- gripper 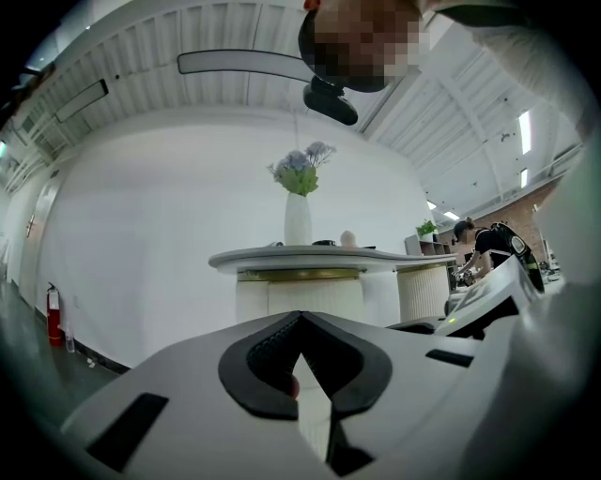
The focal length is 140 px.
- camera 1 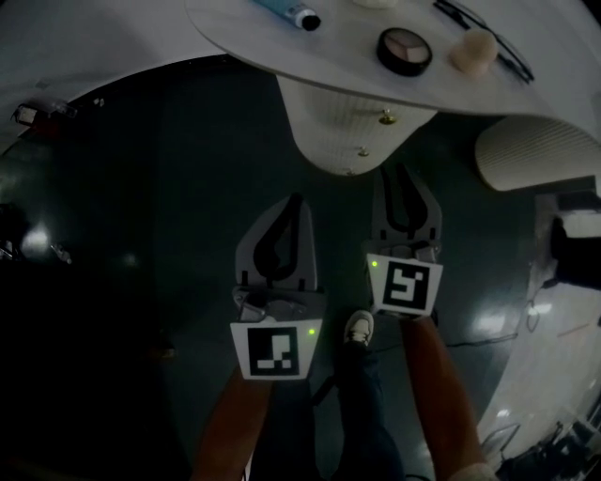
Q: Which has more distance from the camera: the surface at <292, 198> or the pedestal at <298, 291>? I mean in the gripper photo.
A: surface at <292, 198>
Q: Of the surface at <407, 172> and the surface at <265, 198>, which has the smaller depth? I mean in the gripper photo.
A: surface at <265, 198>
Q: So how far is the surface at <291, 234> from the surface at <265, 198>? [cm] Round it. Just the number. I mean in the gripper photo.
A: 66
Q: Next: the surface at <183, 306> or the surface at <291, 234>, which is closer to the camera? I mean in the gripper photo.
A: surface at <291, 234>
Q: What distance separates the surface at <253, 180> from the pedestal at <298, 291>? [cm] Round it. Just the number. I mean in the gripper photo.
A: 90
